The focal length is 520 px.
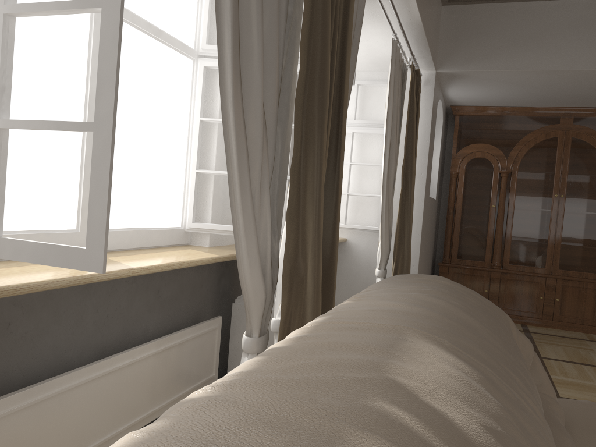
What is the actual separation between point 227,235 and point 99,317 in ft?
3.54

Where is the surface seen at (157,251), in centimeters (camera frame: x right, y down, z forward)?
(-65, 13, 238)

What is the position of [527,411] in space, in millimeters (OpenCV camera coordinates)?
(303, 249, 684)

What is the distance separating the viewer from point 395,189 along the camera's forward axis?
4531 millimetres

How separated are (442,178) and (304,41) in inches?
195

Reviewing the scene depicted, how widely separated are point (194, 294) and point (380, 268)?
1.77 m

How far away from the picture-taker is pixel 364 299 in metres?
1.03

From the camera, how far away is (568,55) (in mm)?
4080

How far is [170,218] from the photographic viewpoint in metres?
2.74

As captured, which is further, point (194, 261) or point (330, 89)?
point (194, 261)

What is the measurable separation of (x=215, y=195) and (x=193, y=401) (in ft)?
7.81

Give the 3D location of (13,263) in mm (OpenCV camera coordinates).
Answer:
(-924, 129, 1674)

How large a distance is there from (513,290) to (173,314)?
4198 mm

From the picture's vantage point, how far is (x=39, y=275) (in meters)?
1.50

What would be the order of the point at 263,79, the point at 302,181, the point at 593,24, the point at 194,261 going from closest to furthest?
the point at 263,79 < the point at 302,181 < the point at 194,261 < the point at 593,24

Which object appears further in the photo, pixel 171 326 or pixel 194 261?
pixel 171 326

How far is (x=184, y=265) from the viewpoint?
2095mm

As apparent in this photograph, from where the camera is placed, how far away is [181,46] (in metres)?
2.56

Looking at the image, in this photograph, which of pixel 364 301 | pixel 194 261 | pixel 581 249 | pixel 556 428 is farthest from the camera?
pixel 581 249

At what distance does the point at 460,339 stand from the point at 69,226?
1.68 metres

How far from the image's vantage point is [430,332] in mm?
772

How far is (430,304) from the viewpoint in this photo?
1.01 meters
